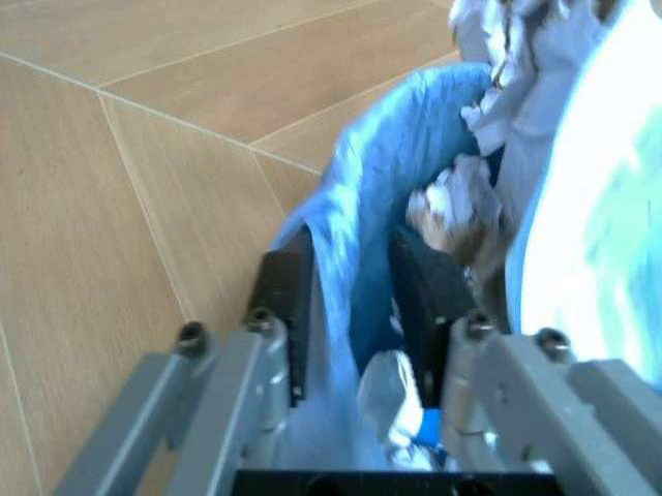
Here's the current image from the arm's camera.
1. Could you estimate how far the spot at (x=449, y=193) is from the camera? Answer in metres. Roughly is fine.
0.21 m
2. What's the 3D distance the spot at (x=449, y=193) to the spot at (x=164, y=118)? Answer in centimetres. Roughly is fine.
38 cm
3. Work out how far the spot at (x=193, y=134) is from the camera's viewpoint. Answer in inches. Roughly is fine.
17 in
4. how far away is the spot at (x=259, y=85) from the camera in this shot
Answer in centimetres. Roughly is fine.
49 cm
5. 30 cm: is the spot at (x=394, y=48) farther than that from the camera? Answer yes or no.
yes
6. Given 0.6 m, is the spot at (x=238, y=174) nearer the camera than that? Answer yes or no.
yes
